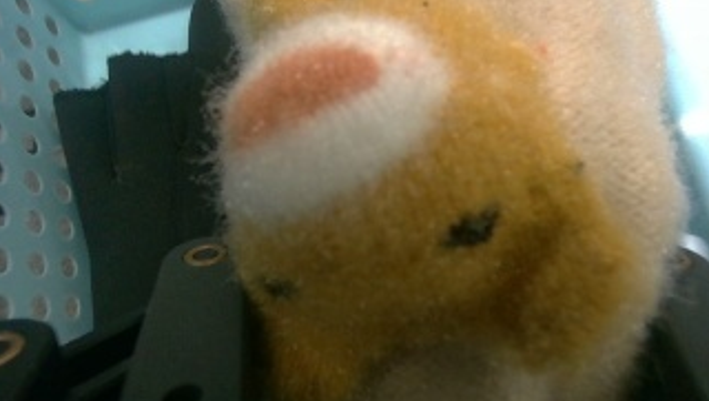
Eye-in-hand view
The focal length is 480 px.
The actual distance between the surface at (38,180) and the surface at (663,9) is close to 27.2 centimeters.
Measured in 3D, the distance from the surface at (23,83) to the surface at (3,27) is 2.1 centimeters.
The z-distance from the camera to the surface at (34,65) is 19.3 centimeters.
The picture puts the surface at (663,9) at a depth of 21.2 centimeters.
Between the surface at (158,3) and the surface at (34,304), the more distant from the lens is the surface at (158,3).
